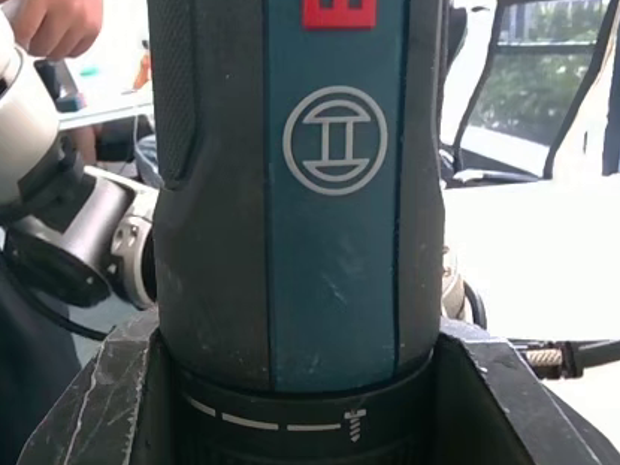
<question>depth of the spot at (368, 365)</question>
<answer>7.0 centimetres</answer>
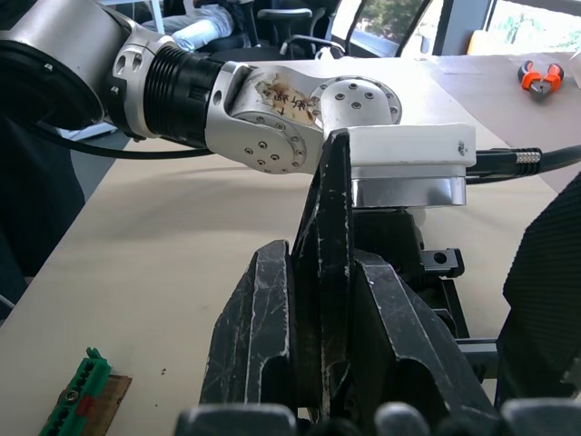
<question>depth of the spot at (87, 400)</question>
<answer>15.1 centimetres</answer>
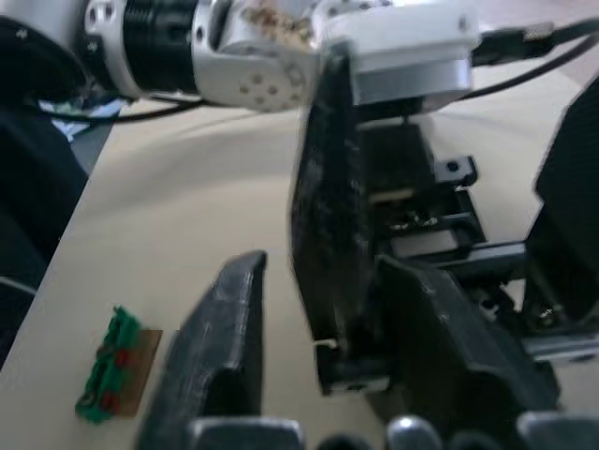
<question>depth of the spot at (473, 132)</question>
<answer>24.3 centimetres</answer>
